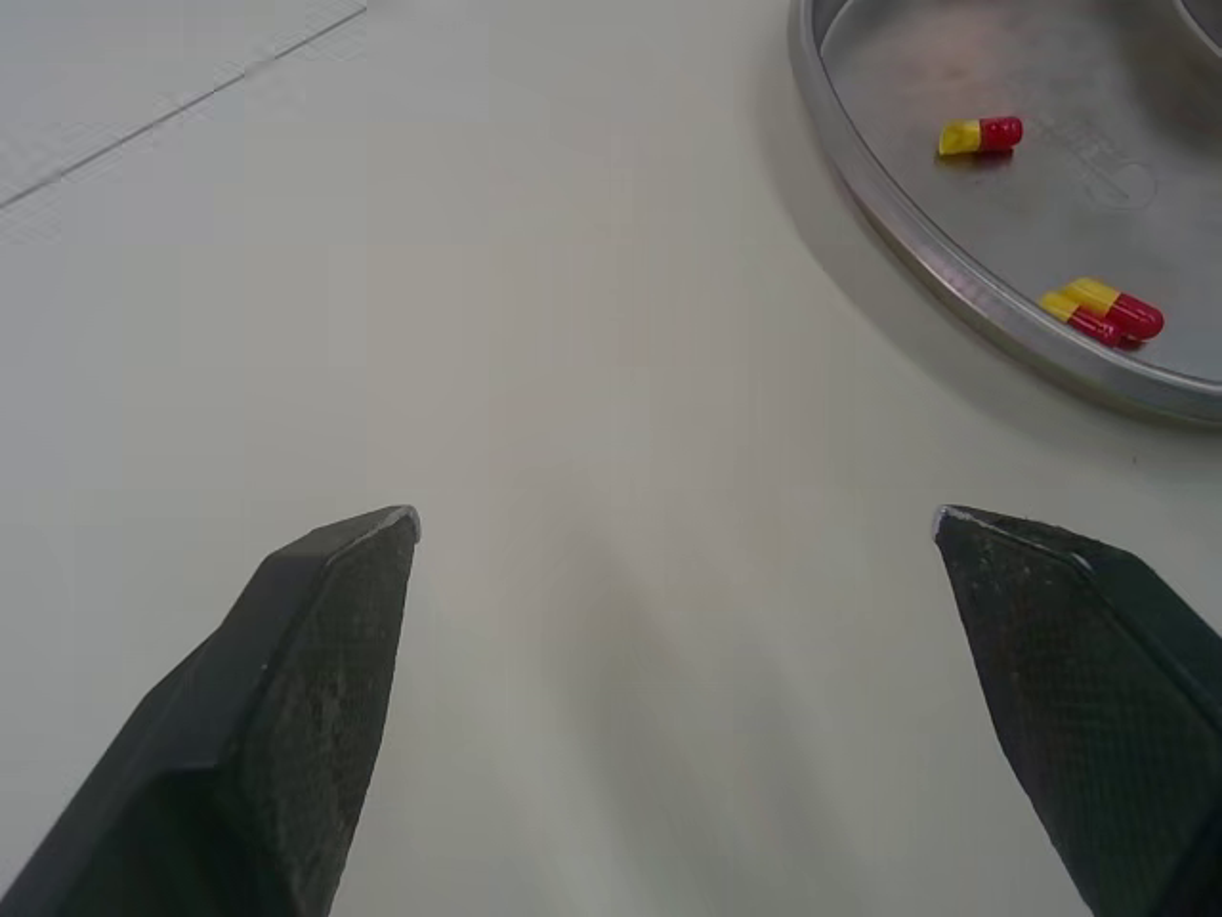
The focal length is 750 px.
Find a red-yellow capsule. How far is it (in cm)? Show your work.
Pixel: (1054, 304)
Edge pixels: (1045, 297), (1120, 343)
Apparent span = √((1120 − 1045)² + (343 − 297)²) = 88 px
Actual span ≈ 1.8 cm
Distance from the camera = focal length × actual span ÷ apparent span = 750 × 1.8 ÷ 88 = 15.3 cm
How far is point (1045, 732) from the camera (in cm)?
7.7
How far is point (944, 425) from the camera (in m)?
0.163
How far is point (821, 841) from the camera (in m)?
0.134
